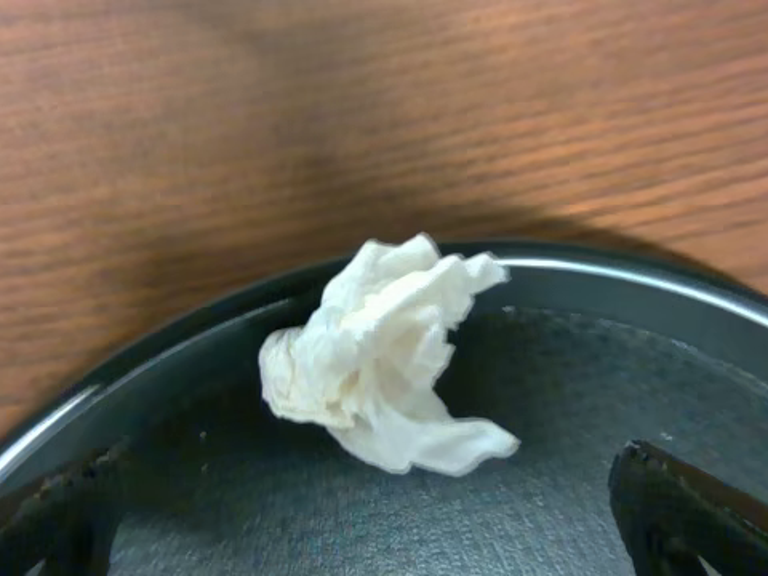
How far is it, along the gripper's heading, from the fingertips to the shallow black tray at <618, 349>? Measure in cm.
roughly 6.2 cm
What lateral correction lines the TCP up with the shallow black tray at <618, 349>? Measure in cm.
right 7.6 cm
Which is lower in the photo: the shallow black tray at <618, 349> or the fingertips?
the fingertips
